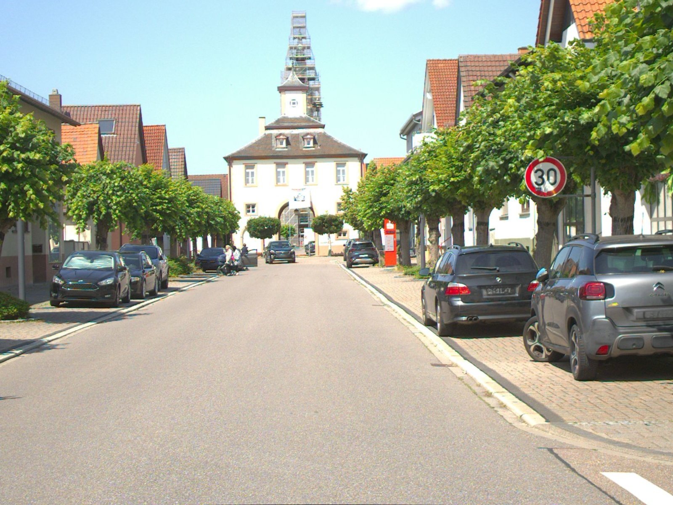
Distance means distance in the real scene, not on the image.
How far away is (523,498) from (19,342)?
17.2 meters

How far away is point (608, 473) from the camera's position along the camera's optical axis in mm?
10066

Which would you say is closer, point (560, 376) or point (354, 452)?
point (354, 452)

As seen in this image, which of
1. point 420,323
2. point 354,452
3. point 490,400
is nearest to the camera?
point 354,452

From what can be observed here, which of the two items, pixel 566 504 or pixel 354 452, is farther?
pixel 354 452

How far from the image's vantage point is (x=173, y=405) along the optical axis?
14251 mm

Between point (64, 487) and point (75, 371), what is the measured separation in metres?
10.4

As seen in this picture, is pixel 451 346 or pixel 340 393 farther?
pixel 451 346

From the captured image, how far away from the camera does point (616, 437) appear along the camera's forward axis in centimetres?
1211

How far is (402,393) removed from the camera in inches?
619

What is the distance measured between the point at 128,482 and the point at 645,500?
3.27 meters

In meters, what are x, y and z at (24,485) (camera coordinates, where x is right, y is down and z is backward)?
(-2.00, 1.48, -9.19)

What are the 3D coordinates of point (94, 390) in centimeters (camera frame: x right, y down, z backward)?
(-275, 156, -1636)

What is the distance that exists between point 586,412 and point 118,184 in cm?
3517

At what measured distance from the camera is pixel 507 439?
11.7 metres

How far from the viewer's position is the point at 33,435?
1213 cm

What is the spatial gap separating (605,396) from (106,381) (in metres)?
6.06

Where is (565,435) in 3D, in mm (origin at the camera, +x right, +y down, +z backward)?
(1935, 1540, -12237)

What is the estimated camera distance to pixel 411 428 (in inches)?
490

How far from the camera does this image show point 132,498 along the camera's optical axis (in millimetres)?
8591

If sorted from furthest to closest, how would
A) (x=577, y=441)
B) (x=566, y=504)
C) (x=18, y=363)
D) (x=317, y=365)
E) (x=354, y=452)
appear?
(x=18, y=363)
(x=317, y=365)
(x=577, y=441)
(x=354, y=452)
(x=566, y=504)

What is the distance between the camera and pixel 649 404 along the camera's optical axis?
1418 cm

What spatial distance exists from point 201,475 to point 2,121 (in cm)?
2186
